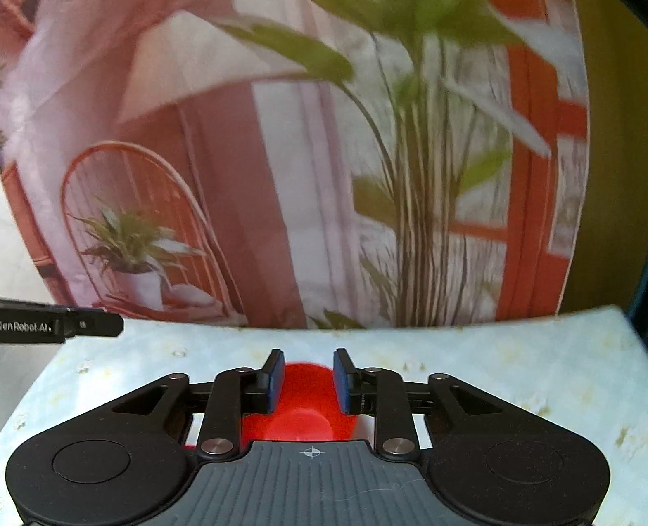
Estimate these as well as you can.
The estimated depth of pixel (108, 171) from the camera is 0.405 m.
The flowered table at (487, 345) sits 0.322 m from the camera.
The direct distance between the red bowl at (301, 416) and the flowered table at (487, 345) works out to 0.228 m.
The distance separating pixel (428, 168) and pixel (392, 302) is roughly 0.191 m.
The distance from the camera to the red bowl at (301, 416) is 0.277 m.
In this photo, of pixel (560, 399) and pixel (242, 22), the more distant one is pixel (242, 22).
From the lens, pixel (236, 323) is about 0.522 m away.
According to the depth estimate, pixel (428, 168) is 0.316 m from the camera.
